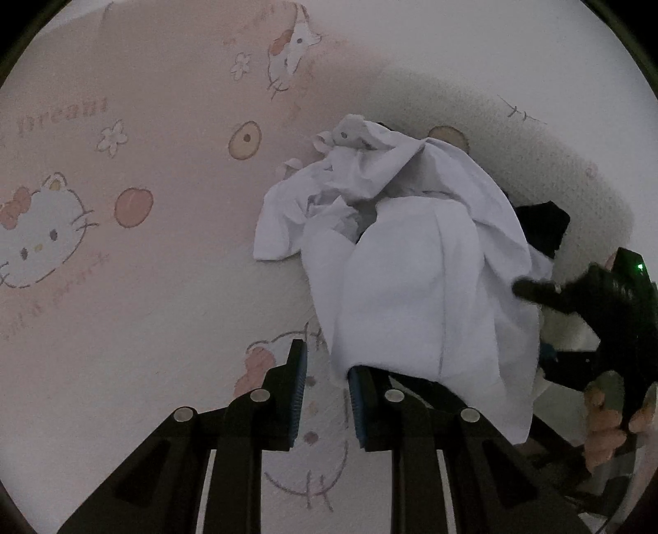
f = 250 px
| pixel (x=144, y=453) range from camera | 45 mm. |
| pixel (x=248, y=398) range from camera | 76 mm. |
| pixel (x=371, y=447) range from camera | 61 mm. |
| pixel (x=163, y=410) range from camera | 131 mm. |
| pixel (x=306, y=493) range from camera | 114 mm. |
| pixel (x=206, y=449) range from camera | 61 mm. |
